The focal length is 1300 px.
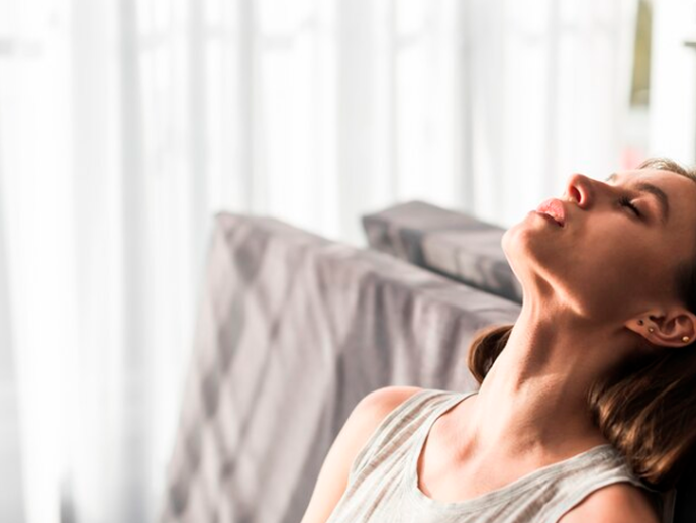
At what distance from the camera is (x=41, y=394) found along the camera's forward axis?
2793 millimetres

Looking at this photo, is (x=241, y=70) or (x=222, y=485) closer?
(x=222, y=485)

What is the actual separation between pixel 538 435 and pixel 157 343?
1.72 metres

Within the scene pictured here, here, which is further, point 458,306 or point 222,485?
point 222,485

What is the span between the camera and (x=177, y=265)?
284 centimetres

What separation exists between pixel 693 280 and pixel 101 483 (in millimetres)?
1910

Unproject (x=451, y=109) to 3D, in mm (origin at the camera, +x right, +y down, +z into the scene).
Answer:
(244, -359, 3062)

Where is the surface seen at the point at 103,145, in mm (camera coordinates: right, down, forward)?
(-516, -245, 2757)

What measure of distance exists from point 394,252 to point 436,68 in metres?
1.14

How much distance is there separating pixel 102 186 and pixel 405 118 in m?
0.74

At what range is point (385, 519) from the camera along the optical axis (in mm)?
1328

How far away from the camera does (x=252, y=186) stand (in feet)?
9.48

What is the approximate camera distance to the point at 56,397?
2798 mm

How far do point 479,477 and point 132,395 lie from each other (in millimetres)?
1729

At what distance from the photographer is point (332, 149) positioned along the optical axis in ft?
9.74

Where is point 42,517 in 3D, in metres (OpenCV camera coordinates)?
(-0.65, 0.55, 2.82)

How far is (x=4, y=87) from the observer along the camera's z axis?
267 cm

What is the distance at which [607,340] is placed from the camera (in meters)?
1.24

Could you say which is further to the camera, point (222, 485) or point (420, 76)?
point (420, 76)

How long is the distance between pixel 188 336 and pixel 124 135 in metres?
0.47

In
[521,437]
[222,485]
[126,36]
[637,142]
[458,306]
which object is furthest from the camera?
[637,142]

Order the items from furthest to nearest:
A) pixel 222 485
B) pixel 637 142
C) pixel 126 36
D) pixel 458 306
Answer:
pixel 637 142, pixel 126 36, pixel 222 485, pixel 458 306

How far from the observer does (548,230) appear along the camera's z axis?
1.27 metres
